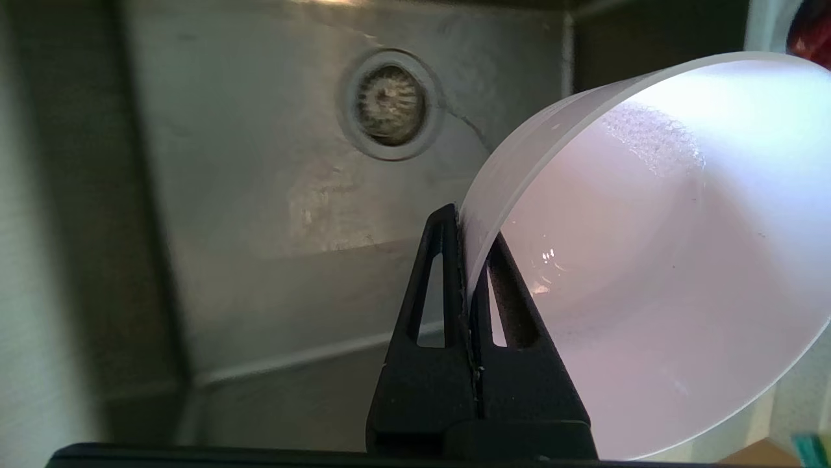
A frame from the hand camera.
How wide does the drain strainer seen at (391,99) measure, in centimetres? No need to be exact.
approx. 12 cm
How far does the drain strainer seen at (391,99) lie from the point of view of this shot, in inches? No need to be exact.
approx. 19 in
